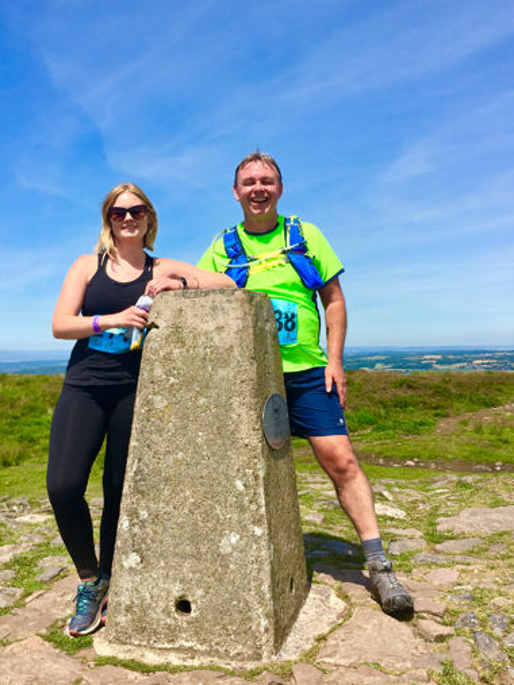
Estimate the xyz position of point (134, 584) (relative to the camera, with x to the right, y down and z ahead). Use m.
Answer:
(-0.79, 1.57, 3.45)

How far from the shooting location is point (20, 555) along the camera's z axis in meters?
5.16

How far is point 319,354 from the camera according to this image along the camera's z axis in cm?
431

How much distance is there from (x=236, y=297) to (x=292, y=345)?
0.84 meters

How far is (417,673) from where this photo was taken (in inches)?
117

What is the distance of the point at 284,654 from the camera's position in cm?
327

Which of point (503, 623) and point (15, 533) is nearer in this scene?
point (503, 623)

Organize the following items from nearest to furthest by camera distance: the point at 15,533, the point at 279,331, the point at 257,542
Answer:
the point at 257,542 < the point at 279,331 < the point at 15,533

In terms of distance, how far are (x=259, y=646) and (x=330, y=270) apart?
2693 millimetres

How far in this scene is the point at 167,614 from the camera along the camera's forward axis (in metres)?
3.37

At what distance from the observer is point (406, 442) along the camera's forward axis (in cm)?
1206

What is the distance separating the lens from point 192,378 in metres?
3.51

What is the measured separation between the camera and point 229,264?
13.9 ft

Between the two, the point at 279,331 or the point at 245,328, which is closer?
the point at 245,328

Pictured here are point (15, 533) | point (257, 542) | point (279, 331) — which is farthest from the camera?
point (15, 533)

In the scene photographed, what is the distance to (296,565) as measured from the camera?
152 inches

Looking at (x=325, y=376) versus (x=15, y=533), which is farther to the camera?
(x=15, y=533)

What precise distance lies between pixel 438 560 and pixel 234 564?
8.34ft

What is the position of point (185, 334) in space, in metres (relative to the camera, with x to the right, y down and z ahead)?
(-0.47, -0.05, 3.56)

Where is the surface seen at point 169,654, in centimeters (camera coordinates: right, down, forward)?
(-54, 195, 331)

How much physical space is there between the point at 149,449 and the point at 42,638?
4.91 ft

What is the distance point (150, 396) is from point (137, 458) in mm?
419

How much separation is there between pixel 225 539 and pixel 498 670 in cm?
167
